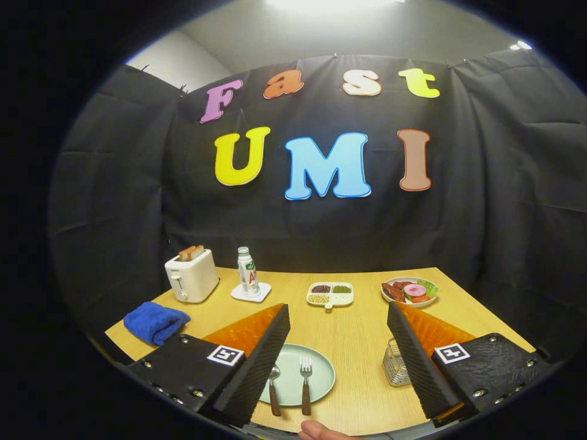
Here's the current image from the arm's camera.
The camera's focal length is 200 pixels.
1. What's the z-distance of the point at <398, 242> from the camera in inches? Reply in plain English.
The point at <398, 242> sits about 21.9 inches away.
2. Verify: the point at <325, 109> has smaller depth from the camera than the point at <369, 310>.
No
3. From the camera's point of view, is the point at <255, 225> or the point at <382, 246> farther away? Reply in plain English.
The farther one is the point at <255, 225>.
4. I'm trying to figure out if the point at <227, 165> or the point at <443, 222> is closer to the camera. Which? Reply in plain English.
That's the point at <443, 222>.
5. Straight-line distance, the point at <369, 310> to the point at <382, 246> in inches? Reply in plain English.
It's about 10.3 inches.
